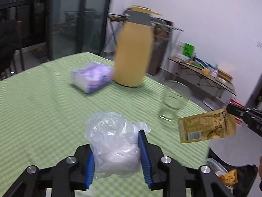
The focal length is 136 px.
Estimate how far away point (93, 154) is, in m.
0.093
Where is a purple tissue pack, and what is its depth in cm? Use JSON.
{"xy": [93, 76], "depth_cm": 44.0}
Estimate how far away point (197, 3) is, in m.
1.509
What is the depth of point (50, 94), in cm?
42.4
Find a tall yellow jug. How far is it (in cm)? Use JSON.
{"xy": [134, 49], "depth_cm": 44.9}
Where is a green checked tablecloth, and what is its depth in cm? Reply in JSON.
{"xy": [20, 117], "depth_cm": 32.2}
